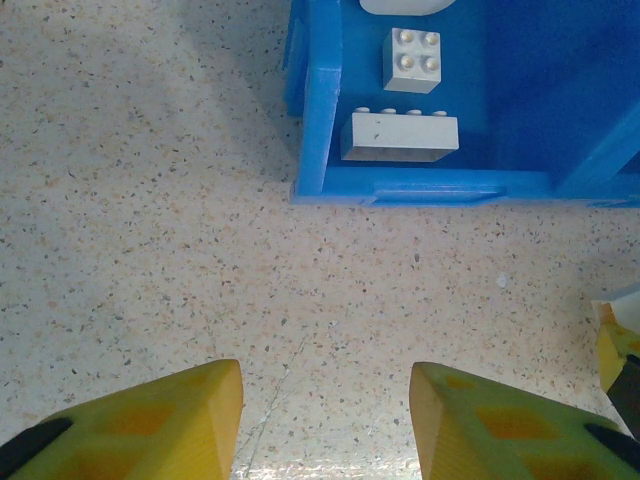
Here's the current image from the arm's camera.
Where do I need to move, side to side and up and down, to be pointing at the blue tray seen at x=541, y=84?
Answer: right: 12.1 centimetres and up: 5.2 centimetres
How far away along the pointing direction is the blue tray from the gripper fingertips?
Answer: about 17.0 centimetres
